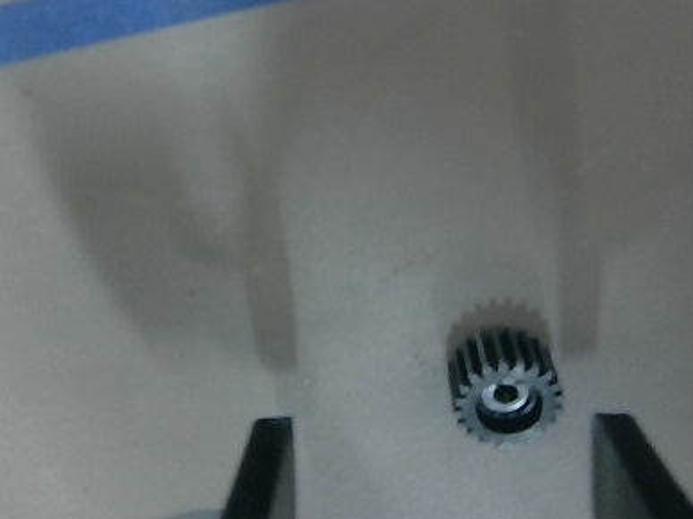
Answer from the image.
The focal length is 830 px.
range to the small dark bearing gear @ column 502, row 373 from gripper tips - 2.0 cm
